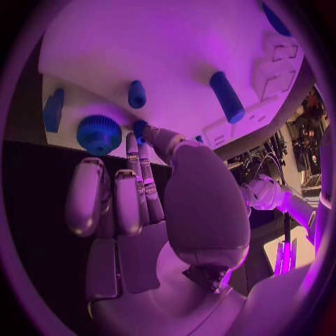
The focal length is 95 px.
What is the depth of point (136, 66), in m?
0.051
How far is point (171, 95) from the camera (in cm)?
8.6
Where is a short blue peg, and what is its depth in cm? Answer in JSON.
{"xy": [136, 93], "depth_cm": 5.8}
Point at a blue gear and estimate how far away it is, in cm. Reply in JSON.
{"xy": [99, 134], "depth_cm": 9.2}
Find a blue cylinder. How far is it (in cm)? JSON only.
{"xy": [227, 96], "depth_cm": 5.9}
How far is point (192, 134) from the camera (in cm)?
17.7
